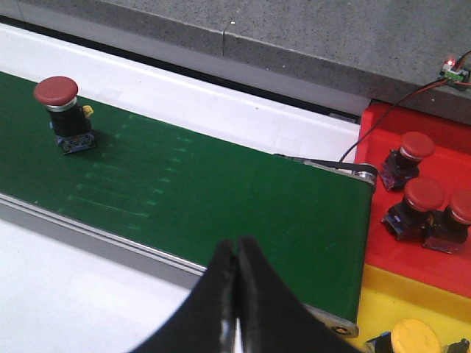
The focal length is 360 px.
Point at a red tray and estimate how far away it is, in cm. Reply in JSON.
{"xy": [445, 271], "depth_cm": 39.7}
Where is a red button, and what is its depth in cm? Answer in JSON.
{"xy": [57, 90], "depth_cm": 33.3}
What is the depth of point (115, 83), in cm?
55.9
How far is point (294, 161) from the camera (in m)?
0.393
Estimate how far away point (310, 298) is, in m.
0.305
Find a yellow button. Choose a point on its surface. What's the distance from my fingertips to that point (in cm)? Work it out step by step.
Where the fingertips would meet: pixel (242, 267), depth ≈ 11.7 cm
Yellow button: pixel (411, 336), depth ≈ 28.3 cm
Ahead = object depth − fingertip depth = 28.3 − 11.7 = 16.6 cm
Right of the fingertips ≈ 13.5 cm
Down from the fingertips ≈ 9.9 cm
Distance = √(ahead² + right² + down²) = √(16.6² + 13.5² + 9.9²) = 23.6 cm
